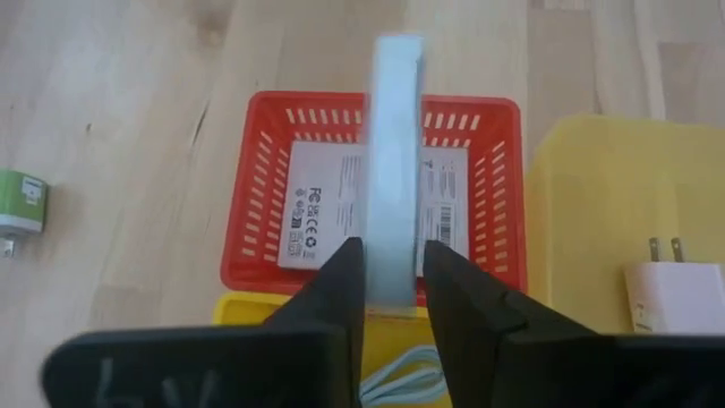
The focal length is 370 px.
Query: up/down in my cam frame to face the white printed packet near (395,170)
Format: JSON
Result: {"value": "up"}
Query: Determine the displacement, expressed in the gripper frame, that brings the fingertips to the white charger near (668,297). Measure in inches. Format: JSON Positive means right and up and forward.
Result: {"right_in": 6.2, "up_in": -2.5, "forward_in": 3.0}
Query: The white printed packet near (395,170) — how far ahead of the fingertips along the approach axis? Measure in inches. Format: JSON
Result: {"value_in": 0.4}
